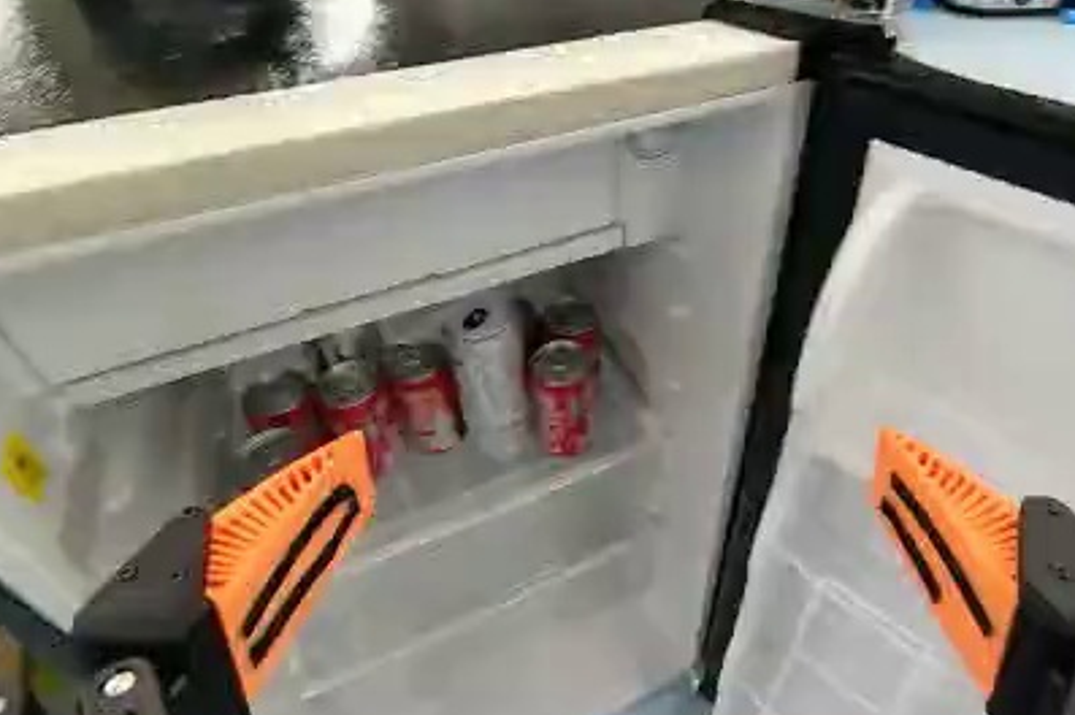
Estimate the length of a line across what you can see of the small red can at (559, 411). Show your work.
Actual size: about 10.6 cm
Edge pixels: (559, 339), (559, 453)
Size in the image = 453 - 339 = 114 px
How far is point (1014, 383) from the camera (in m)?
0.304
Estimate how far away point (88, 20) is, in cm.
32.8
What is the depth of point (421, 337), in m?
0.580
